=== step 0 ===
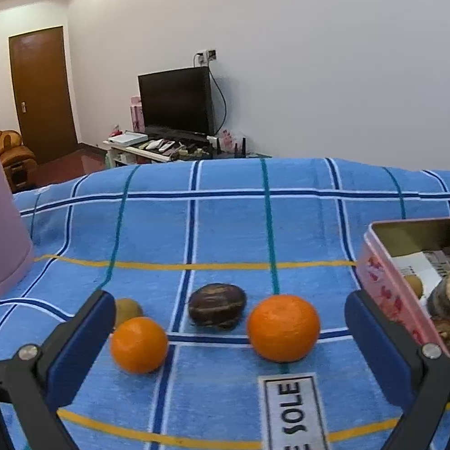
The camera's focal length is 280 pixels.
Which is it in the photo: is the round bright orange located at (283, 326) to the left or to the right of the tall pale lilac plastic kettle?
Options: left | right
right
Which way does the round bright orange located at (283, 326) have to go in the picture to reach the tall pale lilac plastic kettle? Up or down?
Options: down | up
up
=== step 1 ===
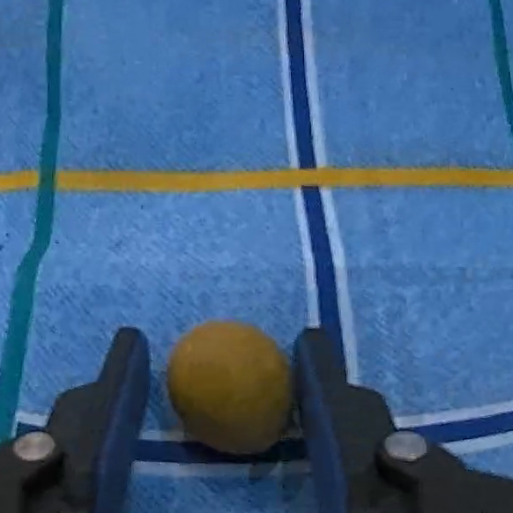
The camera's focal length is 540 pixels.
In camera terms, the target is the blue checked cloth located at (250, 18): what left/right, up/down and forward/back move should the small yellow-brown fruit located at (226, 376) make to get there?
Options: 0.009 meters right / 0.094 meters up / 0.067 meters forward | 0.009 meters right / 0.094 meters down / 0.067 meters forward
0.009 meters right / 0.094 meters up / 0.067 meters forward
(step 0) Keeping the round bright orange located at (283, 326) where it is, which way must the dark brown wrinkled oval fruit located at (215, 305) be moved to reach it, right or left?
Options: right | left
right
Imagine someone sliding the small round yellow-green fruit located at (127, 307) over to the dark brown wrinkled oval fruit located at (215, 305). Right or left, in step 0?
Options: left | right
right
